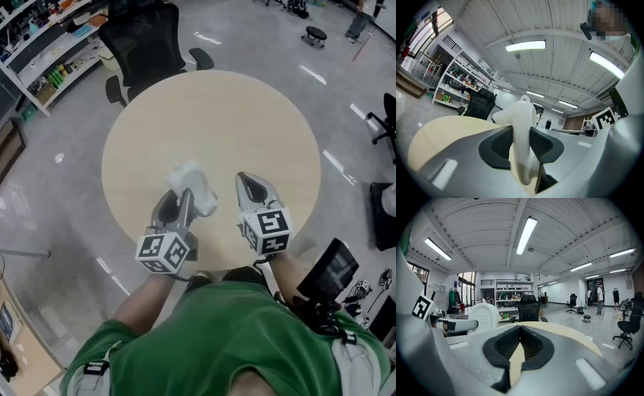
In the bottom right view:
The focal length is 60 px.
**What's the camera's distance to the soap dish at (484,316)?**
Somewhere near 15.1 cm.

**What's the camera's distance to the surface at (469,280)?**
Somewhere near 488.3 cm.

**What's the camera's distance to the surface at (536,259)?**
Somewhere near 242.7 cm.

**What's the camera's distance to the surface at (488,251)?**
Somewhere near 171.3 cm.

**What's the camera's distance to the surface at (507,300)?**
Somewhere near 240.7 cm.

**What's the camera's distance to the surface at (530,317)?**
Somewhere near 121.1 cm.

